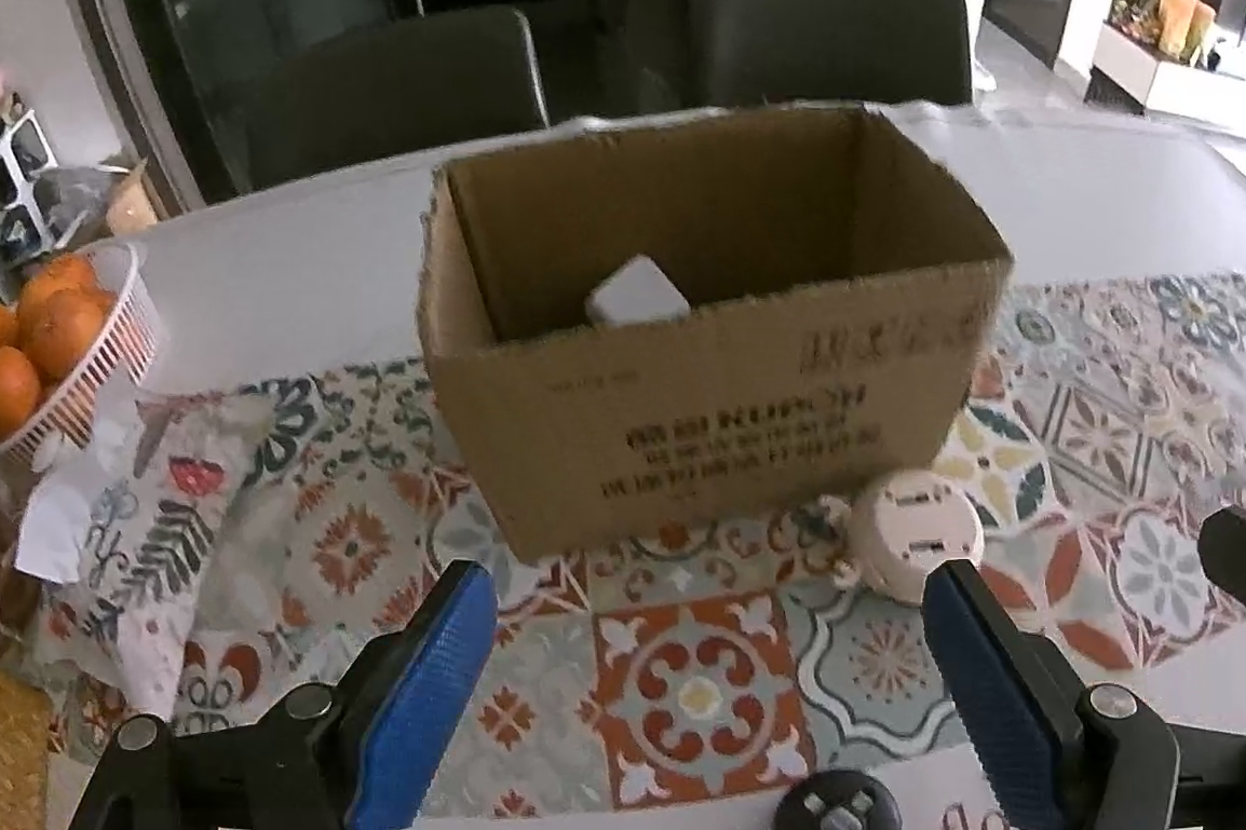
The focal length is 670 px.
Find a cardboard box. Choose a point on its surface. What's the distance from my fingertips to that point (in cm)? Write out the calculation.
Where the fingertips would meet: at (708, 567), depth ≈ 13.1 cm
Cardboard box: at (810, 345), depth ≈ 24.7 cm
Ahead = object depth − fingertip depth = 24.7 − 13.1 = 11.6 cm
Right of the fingertips ≈ 3.8 cm
Down from the fingertips ≈ -5.3 cm
Total distance = √(ahead² + right² + down²) = √(11.6² + 3.8² + (-5.3)²) = 13.3 cm
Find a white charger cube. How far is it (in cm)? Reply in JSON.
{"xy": [636, 297], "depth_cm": 35.3}
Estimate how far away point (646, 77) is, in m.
1.62
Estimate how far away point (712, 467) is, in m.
0.29
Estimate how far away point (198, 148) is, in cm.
131.3
